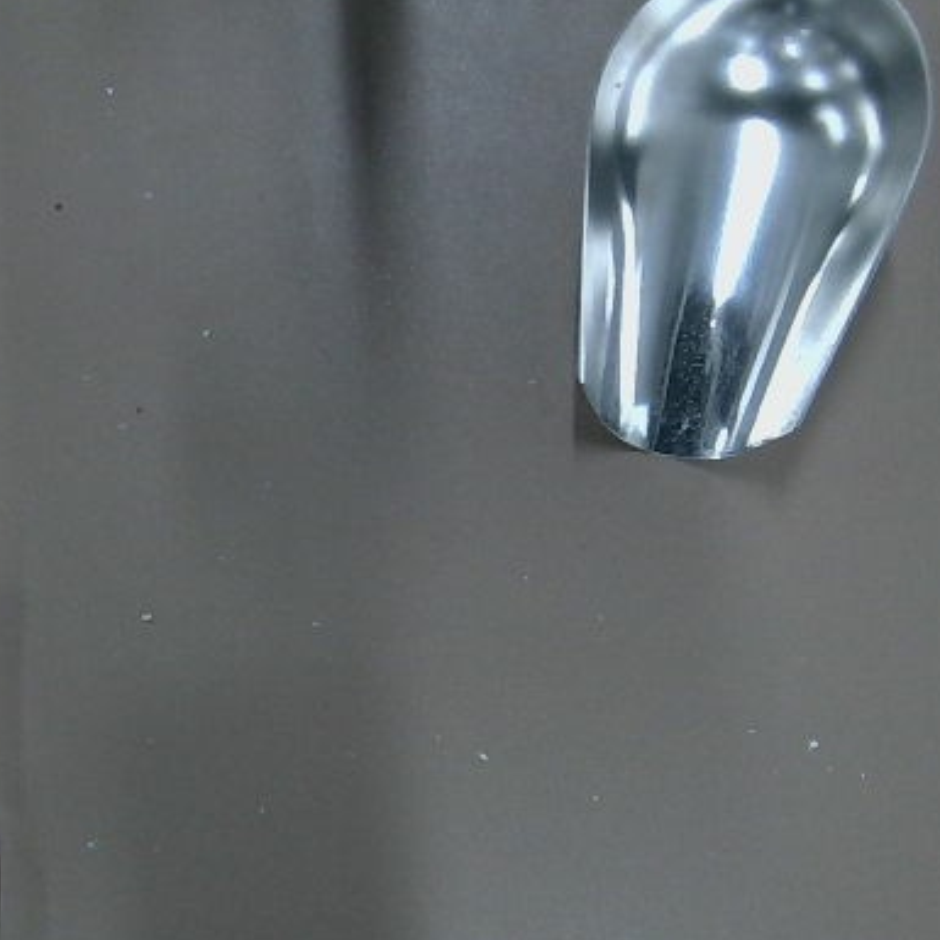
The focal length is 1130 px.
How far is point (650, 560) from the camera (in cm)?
36.3
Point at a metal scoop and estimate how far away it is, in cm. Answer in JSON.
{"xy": [762, 94], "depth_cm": 34.7}
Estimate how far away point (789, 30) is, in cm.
34.1
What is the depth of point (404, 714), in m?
0.363
